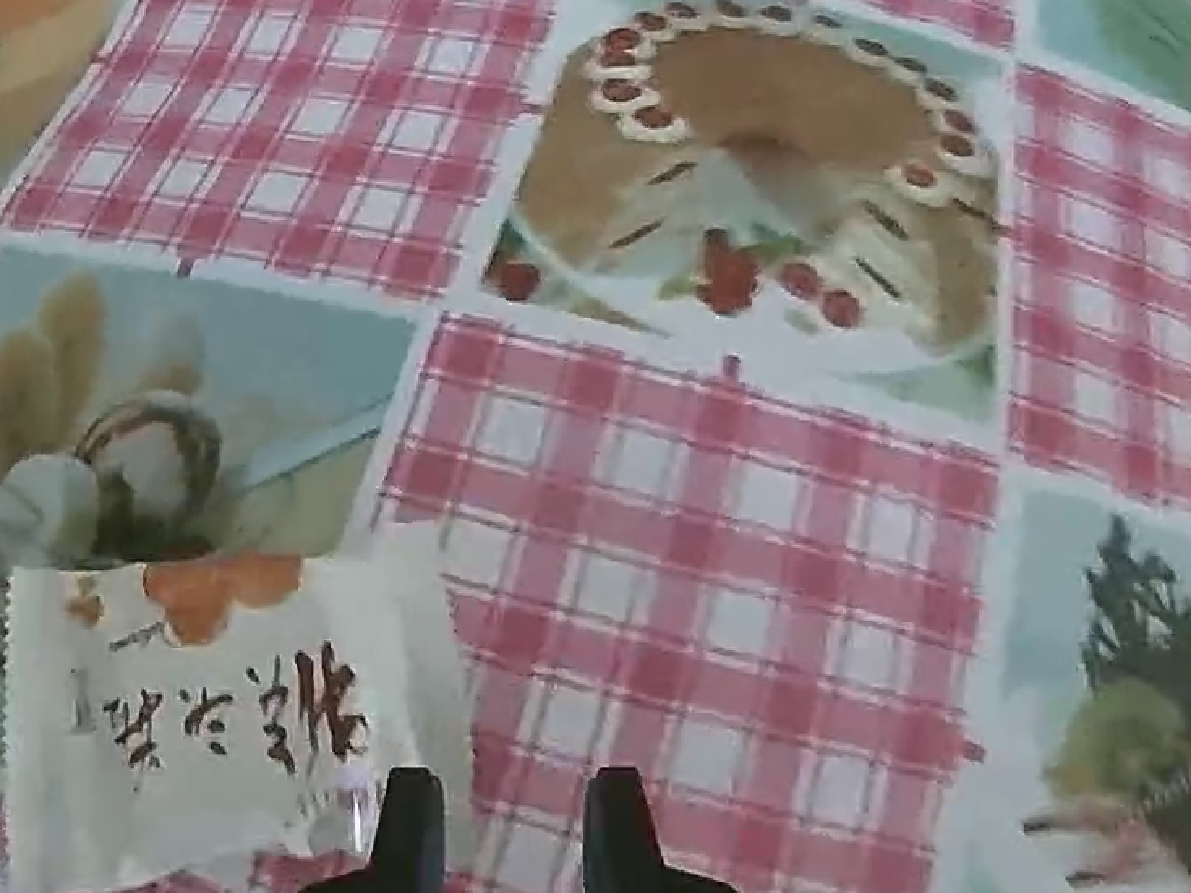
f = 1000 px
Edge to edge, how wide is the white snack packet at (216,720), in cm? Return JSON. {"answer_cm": 6.0}
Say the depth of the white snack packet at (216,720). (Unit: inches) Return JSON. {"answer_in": 7.1}
